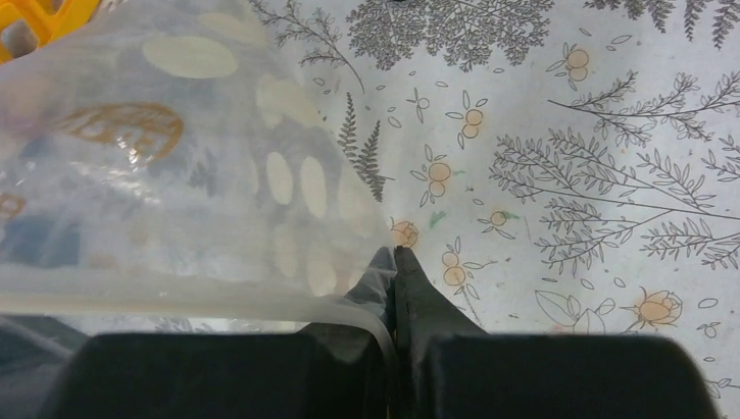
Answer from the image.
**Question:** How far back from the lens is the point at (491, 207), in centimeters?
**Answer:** That's 24.4 cm.

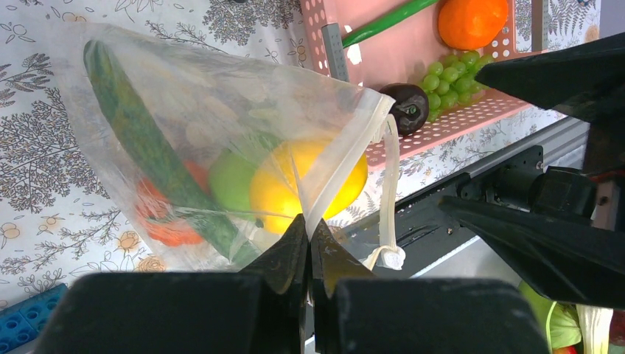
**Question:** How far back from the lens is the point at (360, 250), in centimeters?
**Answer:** That's 45.0 cm.

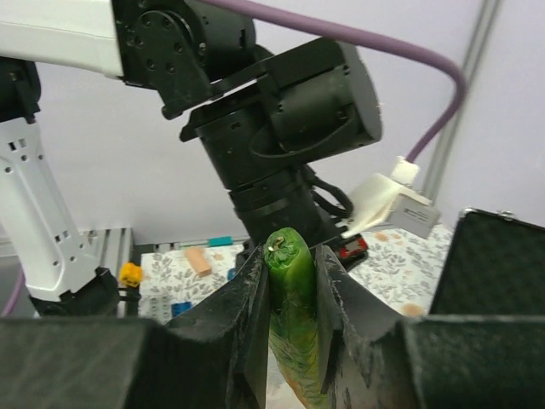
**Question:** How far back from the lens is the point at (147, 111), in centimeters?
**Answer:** That's 68.0 cm.

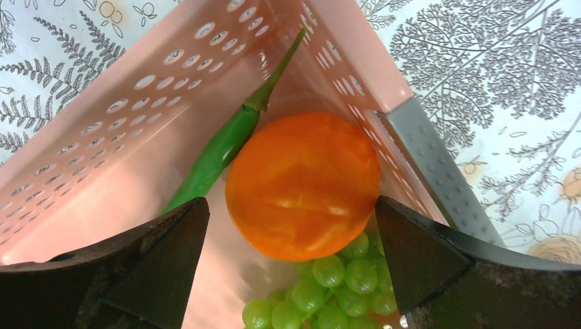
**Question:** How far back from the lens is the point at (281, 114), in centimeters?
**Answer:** That's 17.9 cm.

